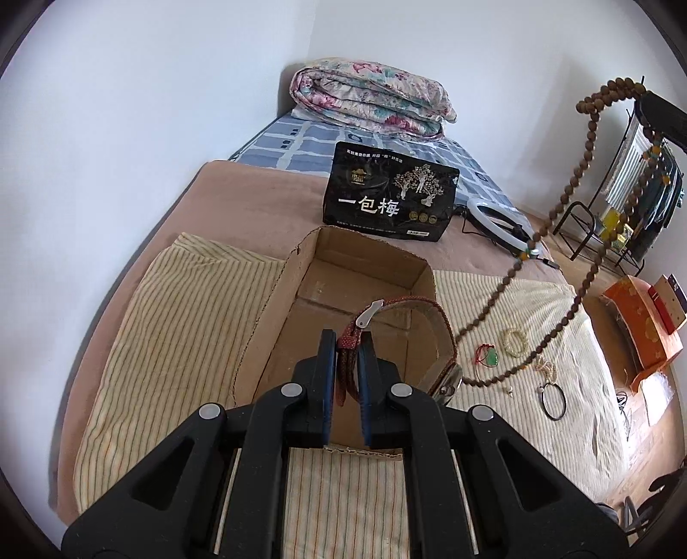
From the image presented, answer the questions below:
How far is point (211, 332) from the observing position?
0.27m

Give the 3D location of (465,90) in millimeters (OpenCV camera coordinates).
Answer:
(752, -1117, 1237)

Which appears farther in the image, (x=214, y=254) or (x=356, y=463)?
(x=214, y=254)

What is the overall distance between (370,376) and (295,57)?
1370mm

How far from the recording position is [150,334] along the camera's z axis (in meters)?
0.24

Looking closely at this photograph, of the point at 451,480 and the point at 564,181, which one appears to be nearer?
the point at 451,480

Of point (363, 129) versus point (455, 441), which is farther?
point (363, 129)

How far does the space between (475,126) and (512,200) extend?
27.77 inches

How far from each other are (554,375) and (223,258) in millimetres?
573

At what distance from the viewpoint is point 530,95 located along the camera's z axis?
45.43 inches

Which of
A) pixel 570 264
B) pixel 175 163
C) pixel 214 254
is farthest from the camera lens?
pixel 570 264

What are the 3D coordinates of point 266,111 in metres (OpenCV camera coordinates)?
(-0.297, -0.613, 0.853)

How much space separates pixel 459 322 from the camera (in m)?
0.37

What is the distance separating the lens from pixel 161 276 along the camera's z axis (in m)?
0.30

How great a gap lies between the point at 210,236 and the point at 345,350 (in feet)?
1.17

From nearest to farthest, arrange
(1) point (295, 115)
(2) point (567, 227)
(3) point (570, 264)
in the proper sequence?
(1) point (295, 115), (3) point (570, 264), (2) point (567, 227)

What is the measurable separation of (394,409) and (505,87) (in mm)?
1934

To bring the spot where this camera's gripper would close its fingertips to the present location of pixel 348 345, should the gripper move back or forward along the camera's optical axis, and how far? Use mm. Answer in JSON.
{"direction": "back", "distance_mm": 21}

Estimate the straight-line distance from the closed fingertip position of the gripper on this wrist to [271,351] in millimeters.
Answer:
172

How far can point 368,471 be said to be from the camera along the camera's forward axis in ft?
0.68

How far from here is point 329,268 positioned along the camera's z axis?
1.249 feet

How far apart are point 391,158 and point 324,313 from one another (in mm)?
277

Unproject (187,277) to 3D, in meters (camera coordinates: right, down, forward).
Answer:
(-0.214, 0.009, 0.316)

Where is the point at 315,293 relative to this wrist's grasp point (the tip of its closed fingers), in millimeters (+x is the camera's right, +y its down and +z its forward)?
(-37, -6, 213)

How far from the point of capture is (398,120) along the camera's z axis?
1023mm

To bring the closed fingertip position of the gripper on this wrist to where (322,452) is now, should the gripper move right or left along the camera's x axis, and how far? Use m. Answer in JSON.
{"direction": "left", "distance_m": 0.021}

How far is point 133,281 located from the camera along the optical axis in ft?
0.94
